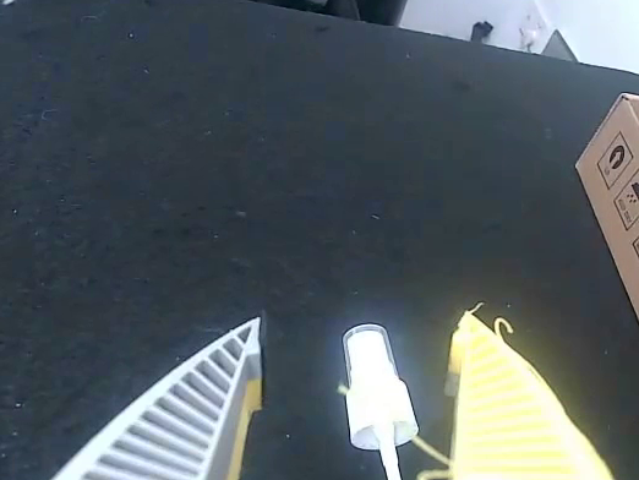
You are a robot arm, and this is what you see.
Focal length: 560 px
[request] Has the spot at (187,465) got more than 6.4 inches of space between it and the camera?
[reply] no
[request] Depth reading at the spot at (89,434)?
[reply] I'd estimate 7.4 inches.
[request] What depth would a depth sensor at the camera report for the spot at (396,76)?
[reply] Depth: 15.2 inches.
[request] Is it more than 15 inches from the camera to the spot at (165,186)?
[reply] no
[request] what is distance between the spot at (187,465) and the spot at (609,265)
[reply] Approximately 10.5 inches.
